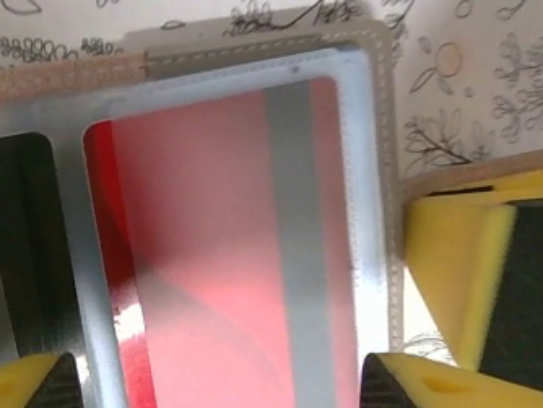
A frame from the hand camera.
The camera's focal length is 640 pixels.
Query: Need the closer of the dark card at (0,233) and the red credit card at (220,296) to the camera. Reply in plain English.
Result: Of the two, the dark card at (0,233) and the red credit card at (220,296), the one nearest the camera is the dark card.
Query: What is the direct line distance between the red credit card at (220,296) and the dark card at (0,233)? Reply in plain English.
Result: Measured point to point, the red credit card at (220,296) and the dark card at (0,233) are 4 cm apart.
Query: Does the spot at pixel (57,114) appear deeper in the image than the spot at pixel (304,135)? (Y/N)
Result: N.
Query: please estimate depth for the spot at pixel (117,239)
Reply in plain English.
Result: The spot at pixel (117,239) has a depth from the camera of 11 cm.
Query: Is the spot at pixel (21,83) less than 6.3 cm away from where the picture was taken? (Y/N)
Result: N.
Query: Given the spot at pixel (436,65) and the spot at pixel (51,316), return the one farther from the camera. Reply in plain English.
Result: Of the pair the spot at pixel (436,65) and the spot at pixel (51,316), the one farther out is the spot at pixel (436,65).
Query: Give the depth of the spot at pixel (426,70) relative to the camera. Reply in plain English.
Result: The spot at pixel (426,70) is at a depth of 16 cm.
